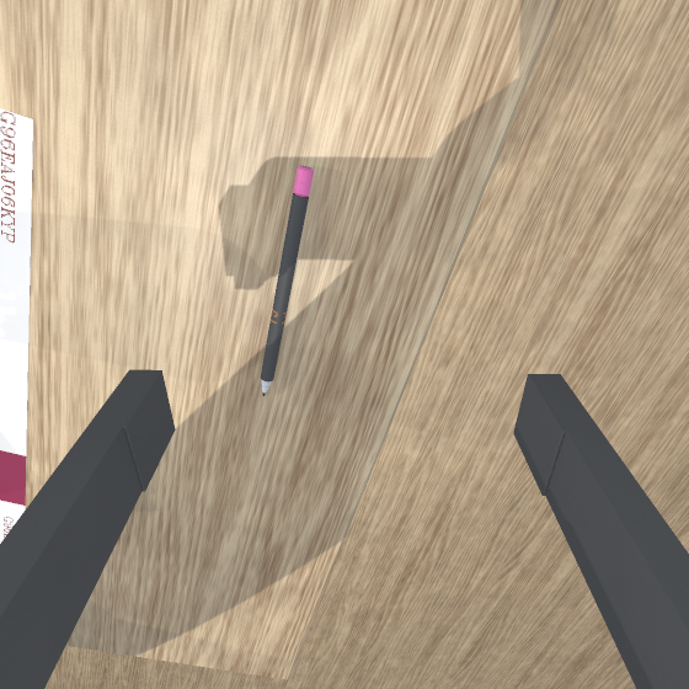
From the camera's point of view, is the pen @ column 286, row 273 or the surface at column 479, row 663 farther away? Tell me briefly. That's the surface at column 479, row 663.
Identify whichever of the surface at column 334, row 549 and the surface at column 171, row 247 lies farther from the camera. Tell me briefly. The surface at column 334, row 549, it's more distant.
Relative to the camera, is the surface at column 260, row 667 nearer than the surface at column 369, row 640? Yes or no? Yes
Would the surface at column 183, row 211 be more than 40 centimetres from the camera in this shot? Yes or no? No
What's the camera depth reading for the surface at column 148, row 190, in cm? Tell me briefly. Somewhere near 20.6 centimetres.
